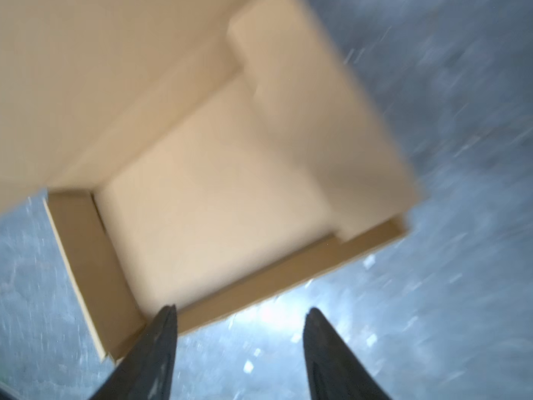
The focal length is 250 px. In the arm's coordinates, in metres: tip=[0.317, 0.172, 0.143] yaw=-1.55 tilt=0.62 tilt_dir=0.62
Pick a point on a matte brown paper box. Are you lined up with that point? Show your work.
Matte brown paper box: pixel (143, 88)
Going straight down, the gripper lands at: (297, 241)
Offset right in the image ≈ -0.107 m
Offset up in the image ≈ 0.118 m
Image right, in the arm's axes = (cos(yaw), sin(yaw)) = (cos(-1.55), sin(-1.55)) = (0.021, -1.000)
Image up, in the arm's axes = (-sin(yaw), cos(yaw)) = (1.000, 0.021)
Move = offset right × image right + offset up × image up = -0.107 × (0.021, -1.000) + 0.118 × (1.000, 0.021) = (0.116, 0.109) m
Target = tip + move = (0.317, 0.172) + (0.116, 0.109) = (0.433, 0.281) m
Distance to move = √(0.116² + 0.109²) = 0.159 m
Lined up (within 0.02 m)? 0.159 ≥ 0.02, so no
